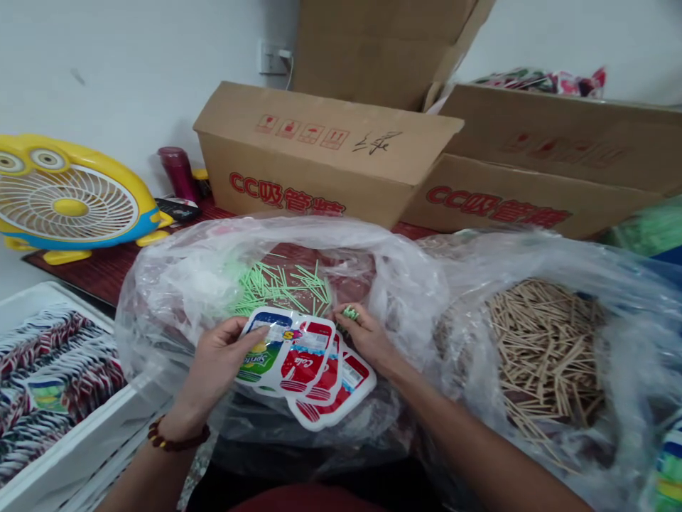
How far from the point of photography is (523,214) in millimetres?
656

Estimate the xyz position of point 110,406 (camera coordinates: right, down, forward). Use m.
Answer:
(-0.370, 0.326, 0.290)

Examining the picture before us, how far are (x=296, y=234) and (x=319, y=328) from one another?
0.613 feet

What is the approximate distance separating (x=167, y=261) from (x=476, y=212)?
745 mm

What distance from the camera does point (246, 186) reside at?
48.7 centimetres

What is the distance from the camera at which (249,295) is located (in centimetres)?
40.7

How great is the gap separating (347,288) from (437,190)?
42.4 cm

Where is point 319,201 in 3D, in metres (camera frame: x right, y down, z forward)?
(-0.044, -0.146, 0.448)

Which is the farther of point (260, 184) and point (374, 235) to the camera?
point (260, 184)

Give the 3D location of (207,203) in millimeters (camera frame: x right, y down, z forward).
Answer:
(-403, -211, 612)

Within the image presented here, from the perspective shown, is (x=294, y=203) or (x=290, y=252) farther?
(x=290, y=252)

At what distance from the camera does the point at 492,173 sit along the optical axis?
0.58 meters

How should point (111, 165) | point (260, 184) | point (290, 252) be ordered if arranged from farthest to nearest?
point (290, 252) → point (260, 184) → point (111, 165)

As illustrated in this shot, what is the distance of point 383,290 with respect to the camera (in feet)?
1.42

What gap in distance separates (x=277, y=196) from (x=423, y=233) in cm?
47.3

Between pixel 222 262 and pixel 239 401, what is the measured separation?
28.5 cm

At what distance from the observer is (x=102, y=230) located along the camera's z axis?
35.7 centimetres

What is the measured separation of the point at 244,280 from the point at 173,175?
0.43 metres

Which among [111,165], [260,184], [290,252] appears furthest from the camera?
[290,252]

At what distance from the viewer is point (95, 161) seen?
288mm

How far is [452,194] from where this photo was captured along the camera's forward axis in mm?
647

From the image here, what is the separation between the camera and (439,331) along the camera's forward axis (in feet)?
1.36

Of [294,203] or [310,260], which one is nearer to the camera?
[294,203]
